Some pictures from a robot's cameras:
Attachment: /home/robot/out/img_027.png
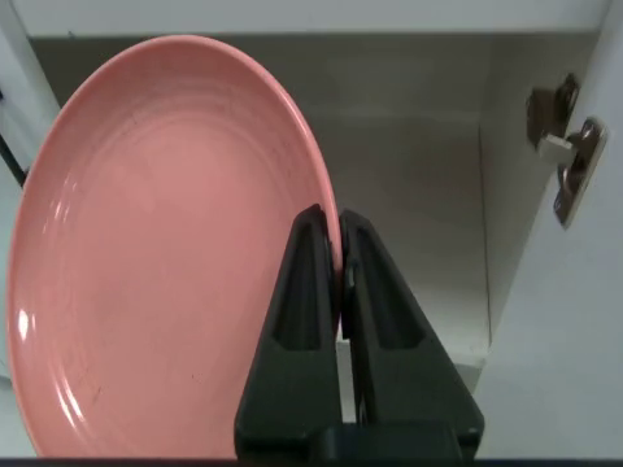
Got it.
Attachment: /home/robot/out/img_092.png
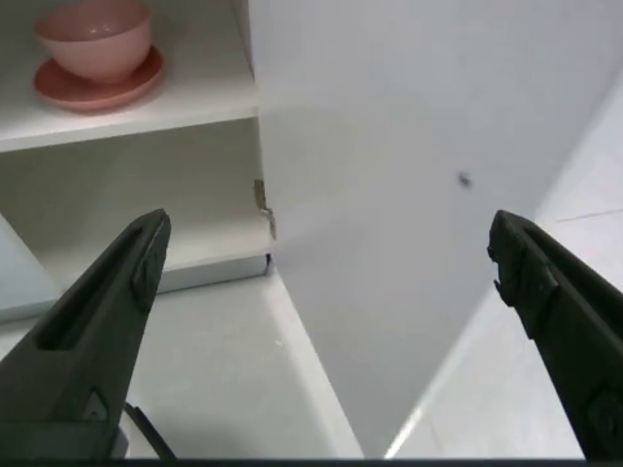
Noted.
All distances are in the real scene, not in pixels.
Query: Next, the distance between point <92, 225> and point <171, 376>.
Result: About 27.5 cm.
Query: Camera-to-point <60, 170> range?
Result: About 73.8 cm.
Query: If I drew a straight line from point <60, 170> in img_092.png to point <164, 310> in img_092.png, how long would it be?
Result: About 31.2 cm.
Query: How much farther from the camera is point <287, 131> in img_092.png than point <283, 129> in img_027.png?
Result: 34.9 cm.
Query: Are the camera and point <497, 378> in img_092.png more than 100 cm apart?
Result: Nope.
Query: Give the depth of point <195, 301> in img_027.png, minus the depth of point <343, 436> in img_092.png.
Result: -43.0 cm.
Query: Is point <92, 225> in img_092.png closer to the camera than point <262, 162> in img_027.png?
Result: Nope.
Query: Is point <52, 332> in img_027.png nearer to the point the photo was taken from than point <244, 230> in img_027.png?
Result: Nope.
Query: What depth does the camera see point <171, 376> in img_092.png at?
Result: About 65.7 cm.
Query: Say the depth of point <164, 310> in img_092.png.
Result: About 71.7 cm.
